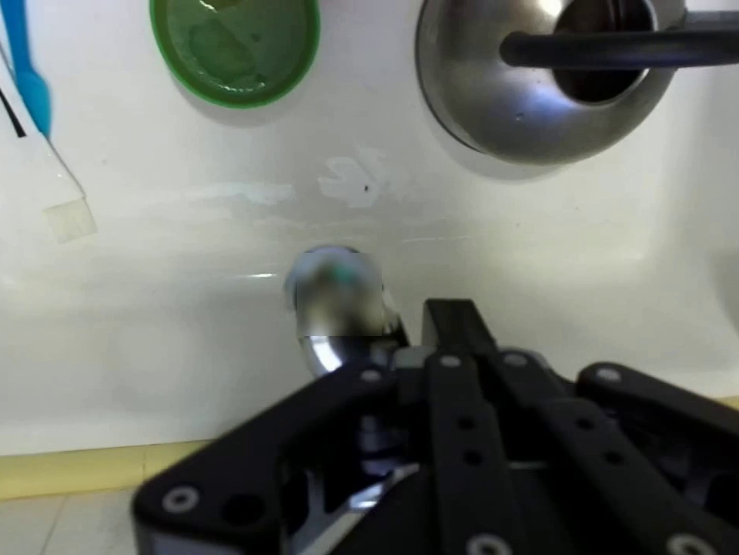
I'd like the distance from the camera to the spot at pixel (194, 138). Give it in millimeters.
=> 462 millimeters
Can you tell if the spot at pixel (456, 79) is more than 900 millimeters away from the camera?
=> no
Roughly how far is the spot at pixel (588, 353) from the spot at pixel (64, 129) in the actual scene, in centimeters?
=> 46.3 centimeters
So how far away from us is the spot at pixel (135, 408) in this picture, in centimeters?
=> 39.7 centimeters
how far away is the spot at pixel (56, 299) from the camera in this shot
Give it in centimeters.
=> 47.9 centimeters
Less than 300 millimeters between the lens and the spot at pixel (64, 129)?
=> no
